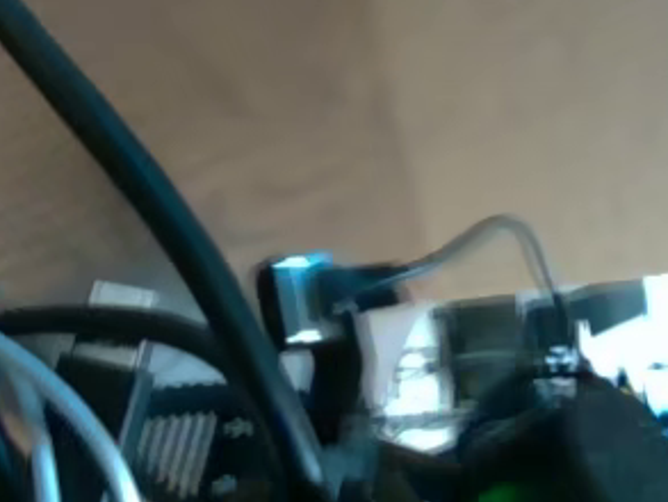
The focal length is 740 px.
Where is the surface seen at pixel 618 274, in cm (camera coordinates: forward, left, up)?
(85.6, -32.3, -2.7)

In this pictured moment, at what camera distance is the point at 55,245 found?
0.333 metres

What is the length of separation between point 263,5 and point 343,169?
185mm

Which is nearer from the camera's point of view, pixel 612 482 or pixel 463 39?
pixel 612 482

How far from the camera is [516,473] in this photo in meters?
0.272

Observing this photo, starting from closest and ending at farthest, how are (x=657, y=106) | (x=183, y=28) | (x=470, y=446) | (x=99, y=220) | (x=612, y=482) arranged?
(x=612, y=482), (x=470, y=446), (x=99, y=220), (x=183, y=28), (x=657, y=106)

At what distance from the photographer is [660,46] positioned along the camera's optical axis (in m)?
0.760

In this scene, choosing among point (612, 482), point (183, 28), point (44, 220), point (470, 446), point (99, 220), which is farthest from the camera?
point (183, 28)

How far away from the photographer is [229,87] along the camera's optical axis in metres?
0.510

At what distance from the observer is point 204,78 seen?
18.78 inches

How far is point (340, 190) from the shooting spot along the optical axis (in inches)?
27.37

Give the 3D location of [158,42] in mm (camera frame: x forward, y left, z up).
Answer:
(432, 104, 124)

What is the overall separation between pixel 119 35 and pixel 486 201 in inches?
22.10

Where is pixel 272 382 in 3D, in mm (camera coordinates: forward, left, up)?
(87, 7, -15)

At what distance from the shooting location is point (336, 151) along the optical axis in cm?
69.4

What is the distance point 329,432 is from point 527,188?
2.065ft

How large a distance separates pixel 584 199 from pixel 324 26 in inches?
13.91

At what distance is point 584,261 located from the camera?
861 mm

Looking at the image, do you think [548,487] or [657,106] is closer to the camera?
[548,487]

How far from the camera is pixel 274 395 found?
8.7cm

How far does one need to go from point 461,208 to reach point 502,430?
2.013 feet

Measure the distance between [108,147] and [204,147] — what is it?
389mm

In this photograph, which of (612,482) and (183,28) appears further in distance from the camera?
(183,28)
